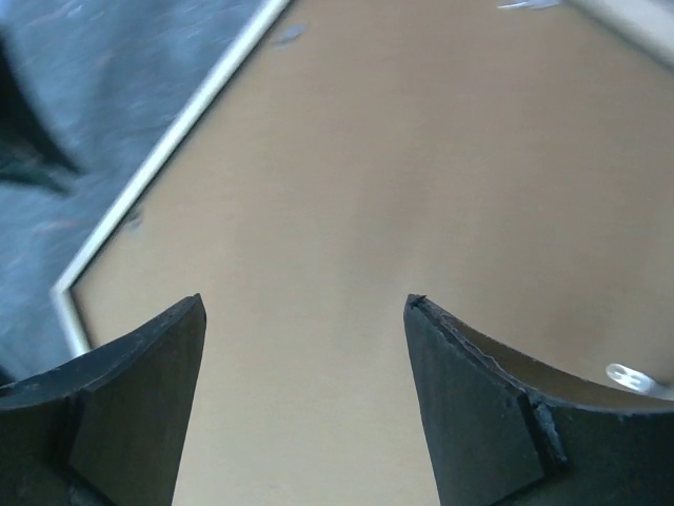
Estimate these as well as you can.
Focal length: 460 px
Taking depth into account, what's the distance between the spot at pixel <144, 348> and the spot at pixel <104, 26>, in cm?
approx. 46.9 cm
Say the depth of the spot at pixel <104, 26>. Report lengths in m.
approx. 0.443 m
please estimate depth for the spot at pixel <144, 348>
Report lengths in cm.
approx. 9.5 cm
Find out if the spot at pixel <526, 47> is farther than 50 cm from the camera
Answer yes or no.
no
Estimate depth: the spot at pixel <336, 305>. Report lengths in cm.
approx. 28.5 cm
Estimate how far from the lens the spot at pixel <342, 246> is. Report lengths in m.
approx. 0.287 m
